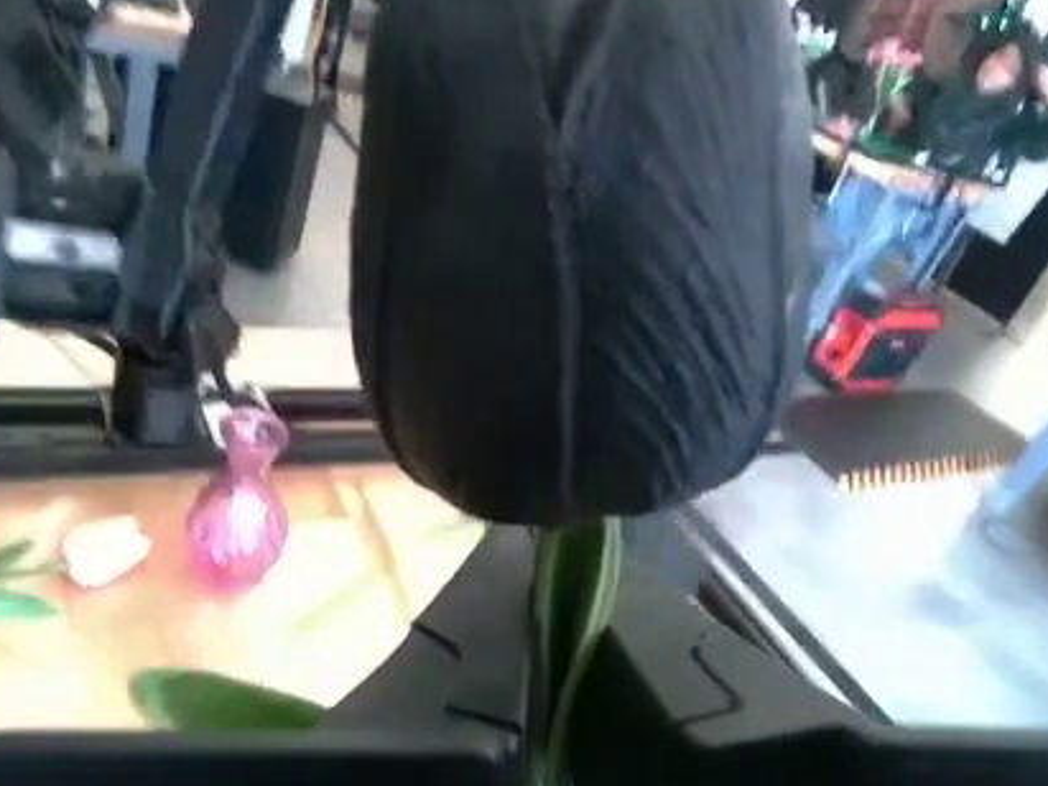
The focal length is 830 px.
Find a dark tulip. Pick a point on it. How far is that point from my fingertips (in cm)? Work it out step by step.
Where the fingertips would meet: pixel (532, 571), depth ≈ 10.9 cm
Dark tulip: pixel (582, 213), depth ≈ 7.0 cm
Forward = object depth - fingertip depth = 7.0 - 10.9 = -3.9 cm
Right of the fingertips ≈ 0.1 cm
Down from the fingertips ≈ -3.7 cm
Straight-line distance = √(forward² + right² + down²) = √((-3.9)² + 0.1² + (-3.7)²) = 5.4 cm
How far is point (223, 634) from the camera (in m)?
0.48
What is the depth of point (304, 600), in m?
0.52
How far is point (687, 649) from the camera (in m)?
0.07
